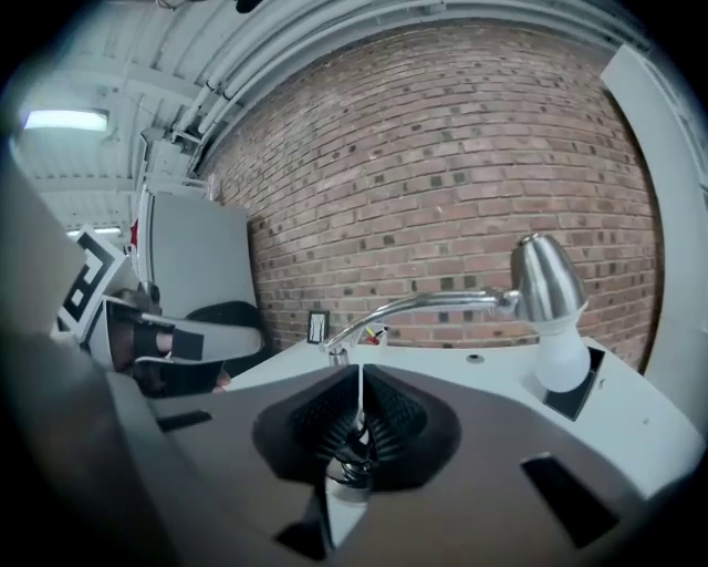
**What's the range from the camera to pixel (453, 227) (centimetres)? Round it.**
49 cm

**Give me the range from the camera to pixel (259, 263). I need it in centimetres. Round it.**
91 cm

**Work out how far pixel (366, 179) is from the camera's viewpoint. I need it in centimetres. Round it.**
59 cm

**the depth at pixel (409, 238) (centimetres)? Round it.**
55 cm

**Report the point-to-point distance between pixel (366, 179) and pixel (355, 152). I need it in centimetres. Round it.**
15 cm

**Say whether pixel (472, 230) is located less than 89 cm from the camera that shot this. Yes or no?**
Yes

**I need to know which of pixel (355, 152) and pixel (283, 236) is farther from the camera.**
Pixel (283, 236)

